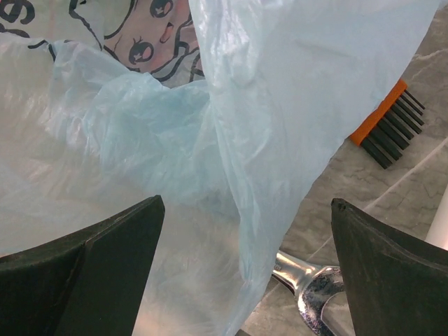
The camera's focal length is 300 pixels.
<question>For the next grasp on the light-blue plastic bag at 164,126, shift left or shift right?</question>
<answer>left</answer>
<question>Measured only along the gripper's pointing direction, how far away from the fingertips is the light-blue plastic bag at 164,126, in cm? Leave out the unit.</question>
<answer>4.7</answer>
